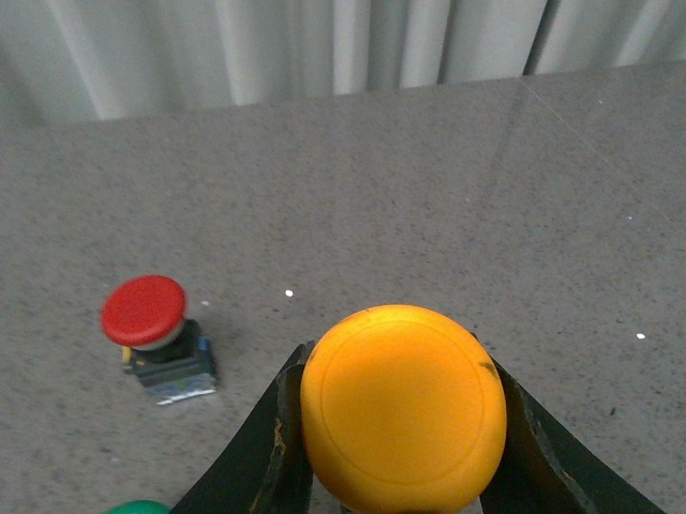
Question: From where this photo was taken, how far away is the surface at [385, 193]?
Answer: 14.5 inches

Question: Of the surface at [480, 196] and the surface at [438, 78], which is a longer way from the camera?
Answer: the surface at [438, 78]

Question: State how much farther from the camera the surface at [263, 97] is than the surface at [383, 194].
Answer: 4.1 inches

